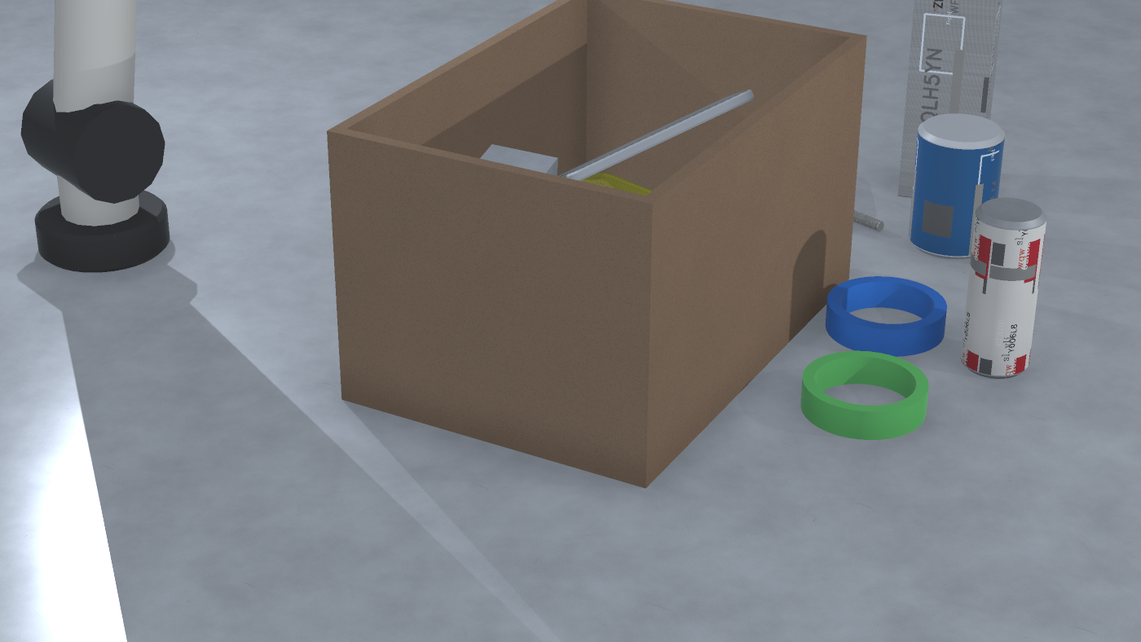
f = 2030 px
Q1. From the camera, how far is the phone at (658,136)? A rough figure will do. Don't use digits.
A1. one hundred fifty-three centimetres

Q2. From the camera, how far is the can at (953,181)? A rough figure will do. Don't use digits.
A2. one hundred seventy-three centimetres

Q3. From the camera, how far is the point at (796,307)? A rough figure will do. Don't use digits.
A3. one hundred sixty-three centimetres

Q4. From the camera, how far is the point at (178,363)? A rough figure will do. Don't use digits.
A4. one hundred sixty centimetres

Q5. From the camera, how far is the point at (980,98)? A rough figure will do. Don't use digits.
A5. one hundred eighty-three centimetres

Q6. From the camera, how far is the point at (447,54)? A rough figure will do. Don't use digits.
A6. two hundred twenty-three centimetres

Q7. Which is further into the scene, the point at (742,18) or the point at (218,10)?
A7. the point at (218,10)

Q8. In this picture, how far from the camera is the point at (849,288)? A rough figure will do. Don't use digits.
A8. one hundred sixty-seven centimetres

